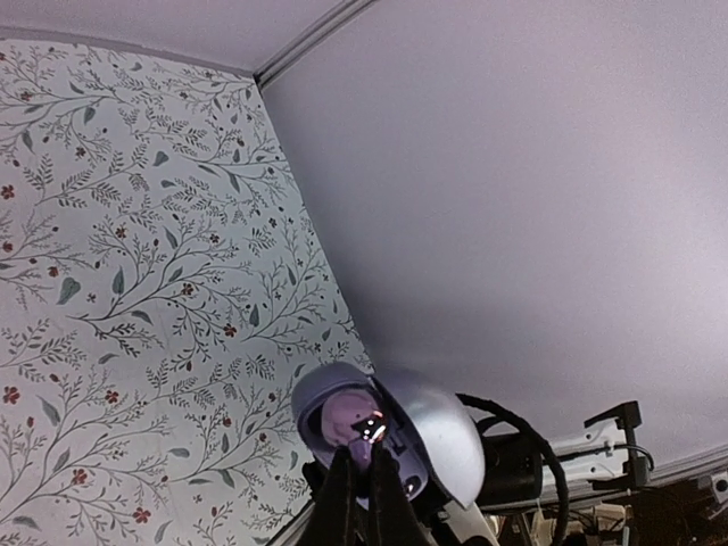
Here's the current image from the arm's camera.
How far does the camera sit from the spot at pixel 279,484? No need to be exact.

43 centimetres

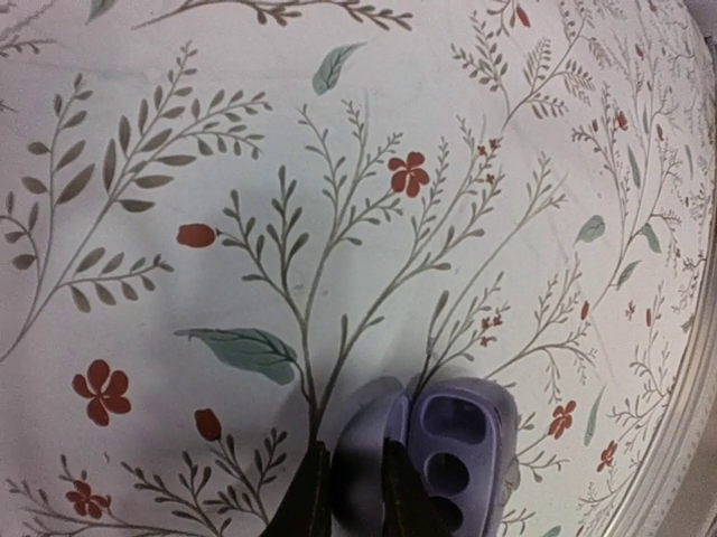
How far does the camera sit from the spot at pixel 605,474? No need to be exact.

16 centimetres

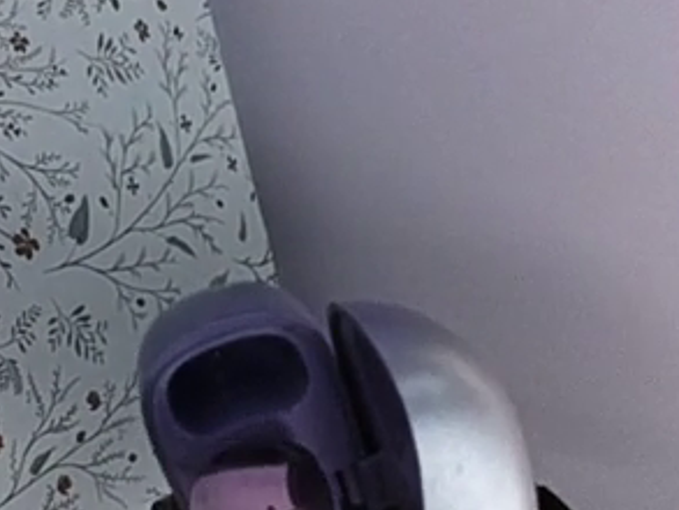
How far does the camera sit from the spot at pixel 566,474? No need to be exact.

67 centimetres

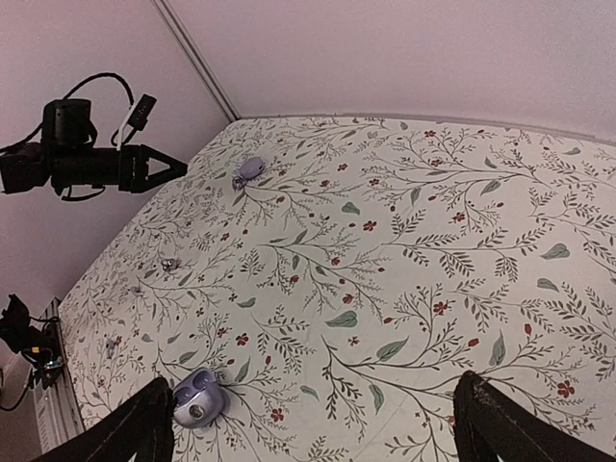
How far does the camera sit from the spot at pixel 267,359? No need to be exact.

32 centimetres

